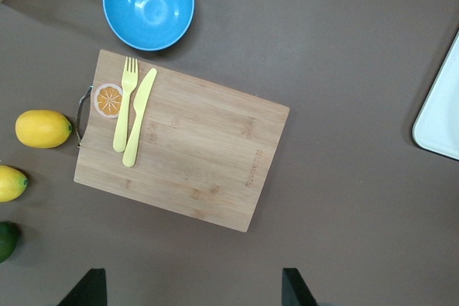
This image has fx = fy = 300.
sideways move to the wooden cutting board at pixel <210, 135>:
0.3 centimeters to the right
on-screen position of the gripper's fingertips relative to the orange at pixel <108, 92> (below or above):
below
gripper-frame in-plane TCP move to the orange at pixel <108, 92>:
16.6 centimeters to the left and 14.7 centimeters up
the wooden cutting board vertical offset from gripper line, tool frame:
7.6 centimeters up
